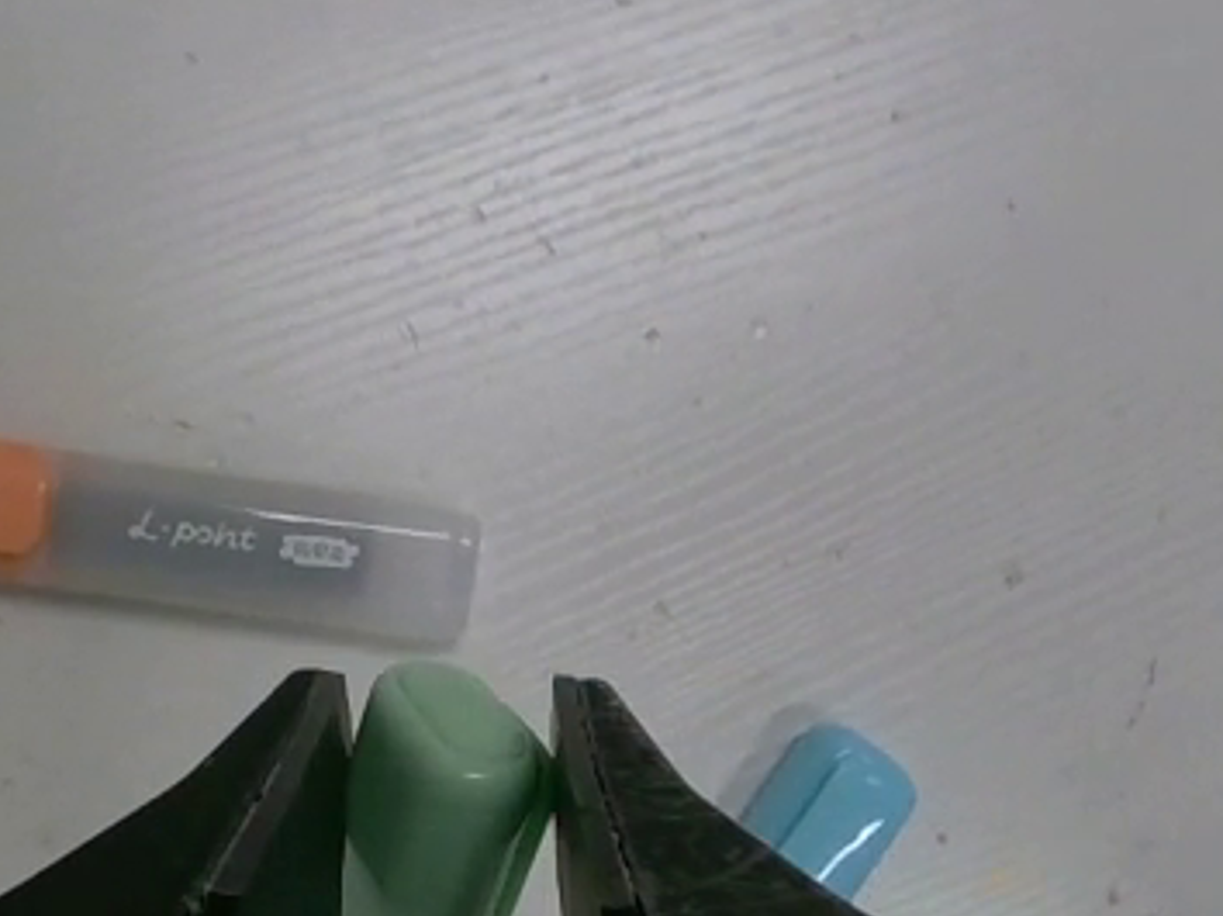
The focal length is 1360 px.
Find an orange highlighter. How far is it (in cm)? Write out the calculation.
Position in the image: (122, 534)
Opposite edges: (118, 603), (138, 463)
Span in the image = sqrt((138 - 118)^2 + (603 - 463)^2) = 141 px
Physical span ≈ 2.4 cm
Depth = focal length * physical span / span in the image = 1360 * 2.4 / 141 = 23.1 cm
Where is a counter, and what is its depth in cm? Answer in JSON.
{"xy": [944, 122], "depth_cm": 25.7}
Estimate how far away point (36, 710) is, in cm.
23.4
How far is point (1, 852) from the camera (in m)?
0.232
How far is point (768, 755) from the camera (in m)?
0.246
